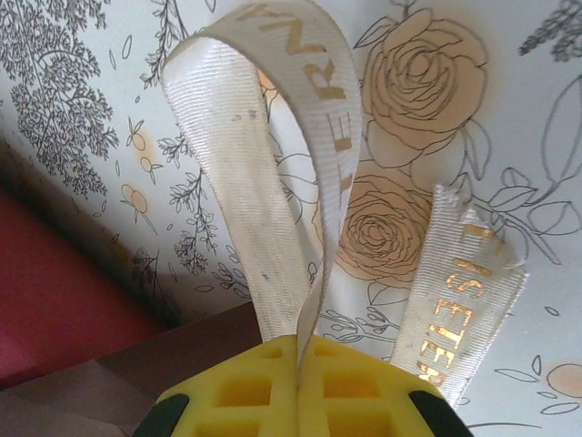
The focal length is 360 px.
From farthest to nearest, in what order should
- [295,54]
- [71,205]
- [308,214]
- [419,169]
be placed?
[71,205] → [308,214] → [419,169] → [295,54]

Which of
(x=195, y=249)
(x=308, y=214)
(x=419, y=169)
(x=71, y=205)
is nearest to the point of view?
(x=419, y=169)

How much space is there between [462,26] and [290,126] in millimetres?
46

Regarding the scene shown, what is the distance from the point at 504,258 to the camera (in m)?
0.087

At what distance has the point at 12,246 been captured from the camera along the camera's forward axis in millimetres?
158

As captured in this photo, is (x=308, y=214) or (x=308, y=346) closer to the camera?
(x=308, y=346)

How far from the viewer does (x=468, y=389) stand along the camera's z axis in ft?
0.374

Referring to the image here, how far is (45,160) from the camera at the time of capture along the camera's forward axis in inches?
6.90

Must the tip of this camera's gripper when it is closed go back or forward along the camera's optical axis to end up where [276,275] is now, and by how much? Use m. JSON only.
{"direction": "forward", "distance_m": 0.030}

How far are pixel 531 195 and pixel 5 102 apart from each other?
214 millimetres

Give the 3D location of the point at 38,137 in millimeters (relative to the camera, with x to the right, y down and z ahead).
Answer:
(-122, -38, 167)

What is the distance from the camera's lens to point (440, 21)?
0.069m

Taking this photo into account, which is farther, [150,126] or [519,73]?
[150,126]

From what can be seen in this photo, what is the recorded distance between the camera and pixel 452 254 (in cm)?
9.3

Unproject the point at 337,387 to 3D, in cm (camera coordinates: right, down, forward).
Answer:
(0.9, 3.4, 7.1)

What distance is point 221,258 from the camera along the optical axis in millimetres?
144

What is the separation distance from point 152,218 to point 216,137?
66 millimetres

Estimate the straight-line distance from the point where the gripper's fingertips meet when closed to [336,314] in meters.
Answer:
0.037

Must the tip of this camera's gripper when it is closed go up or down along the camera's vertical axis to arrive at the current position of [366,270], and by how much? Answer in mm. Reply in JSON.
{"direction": "up", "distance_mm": 19}

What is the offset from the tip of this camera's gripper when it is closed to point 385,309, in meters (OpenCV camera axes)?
(0.028, -0.006, 0.021)

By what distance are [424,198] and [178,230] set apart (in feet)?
0.332

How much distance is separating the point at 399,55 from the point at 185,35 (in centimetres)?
6.1

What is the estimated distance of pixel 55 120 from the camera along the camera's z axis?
153 mm

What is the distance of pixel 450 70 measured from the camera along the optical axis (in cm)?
7.3

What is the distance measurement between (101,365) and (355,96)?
12.3cm

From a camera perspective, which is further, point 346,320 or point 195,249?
point 195,249

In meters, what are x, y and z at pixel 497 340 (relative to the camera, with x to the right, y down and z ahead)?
(0.058, 0.035, 0.100)
